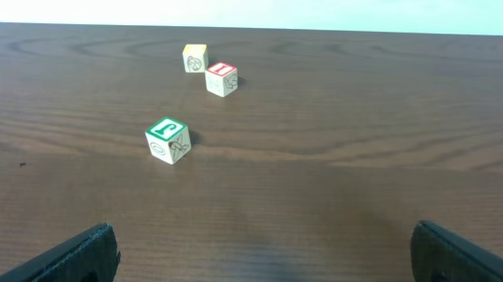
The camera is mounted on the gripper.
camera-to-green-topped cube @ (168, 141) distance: 27.8 cm
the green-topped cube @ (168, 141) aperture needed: 4.4 cm
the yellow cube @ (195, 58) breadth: 3.4 cm
